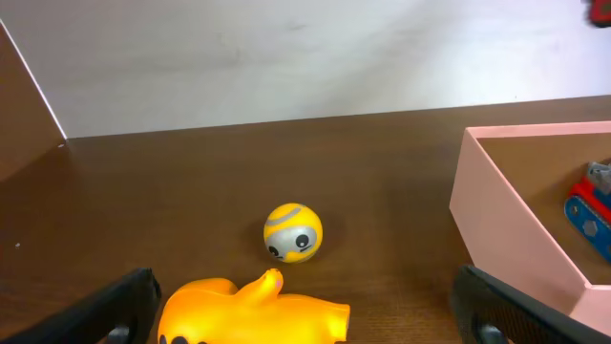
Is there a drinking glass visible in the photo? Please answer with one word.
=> No
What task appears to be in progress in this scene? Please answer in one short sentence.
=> The gripper appears to be picking up toys, possibly to place them in the pink box.
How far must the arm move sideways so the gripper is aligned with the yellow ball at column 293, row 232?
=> For the fingers to line up with the yellow ball at column 293, row 232, the hand should shift 0.5 inches to the left.
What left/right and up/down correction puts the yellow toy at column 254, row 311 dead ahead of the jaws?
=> To aim the arm at the yellow toy at column 254, row 311, jog it 1.4 inches to the left and 4.4 inches down.
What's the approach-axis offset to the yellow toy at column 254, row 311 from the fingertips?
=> Depth-wise, along the approach, the yellow toy at column 254, row 311 lies in front of the fingers by 3.3 inches.
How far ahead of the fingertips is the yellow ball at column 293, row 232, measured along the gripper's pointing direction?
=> The along-axis distance from the fingertips to the yellow ball at column 293, row 232 works out to 6.6 inches.
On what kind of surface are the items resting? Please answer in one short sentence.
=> The items are resting on a dark brown surface that resembles wood.
